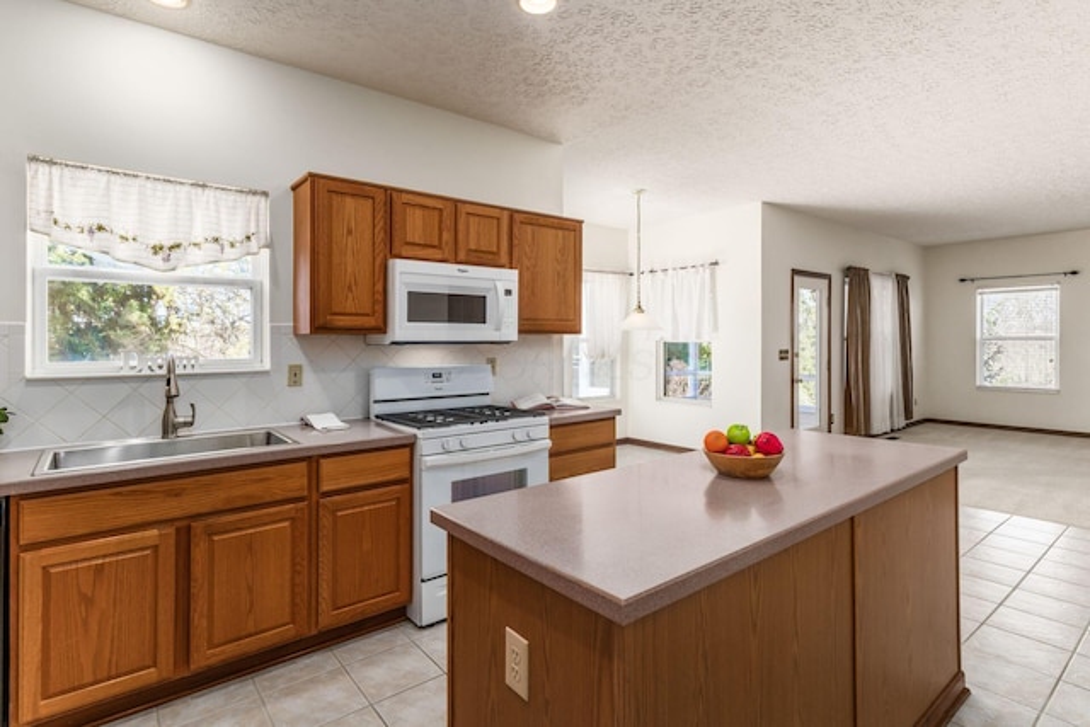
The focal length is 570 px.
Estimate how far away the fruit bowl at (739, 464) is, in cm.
172.9
